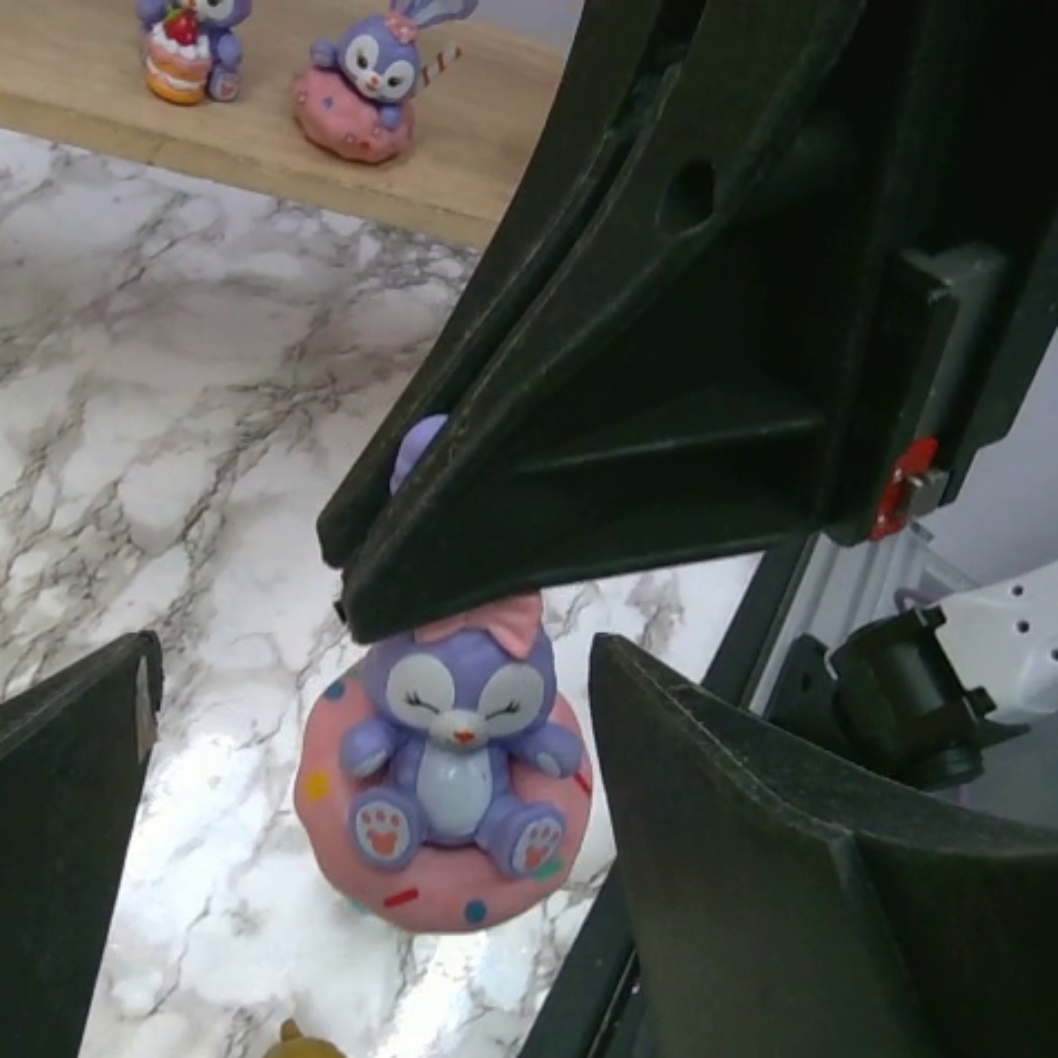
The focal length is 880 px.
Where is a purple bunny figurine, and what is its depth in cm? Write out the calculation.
Pixel: (459, 689)
Edges: (421, 628), (483, 849)
Span in pixels = √((483 - 421)² + (849 - 628)²) = 230 px
True span ≈ 4.3 cm
Depth = focal length · true span / span in pixels = 880 · 4.3 / 230 = 16.5 cm
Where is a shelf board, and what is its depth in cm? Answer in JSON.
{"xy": [43, 67], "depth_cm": 34.8}
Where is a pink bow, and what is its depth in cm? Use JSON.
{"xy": [515, 618], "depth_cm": 15.1}
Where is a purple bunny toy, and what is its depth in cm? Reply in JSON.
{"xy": [232, 56], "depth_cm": 35.8}
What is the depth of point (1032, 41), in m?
0.095
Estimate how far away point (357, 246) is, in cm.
70.7
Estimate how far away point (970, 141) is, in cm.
10.4
